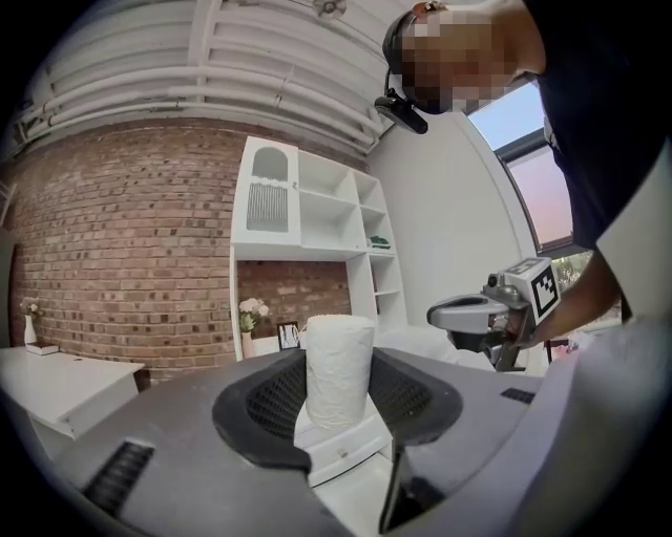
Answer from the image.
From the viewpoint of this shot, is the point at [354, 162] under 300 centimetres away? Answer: yes
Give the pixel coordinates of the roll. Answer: [338, 362]
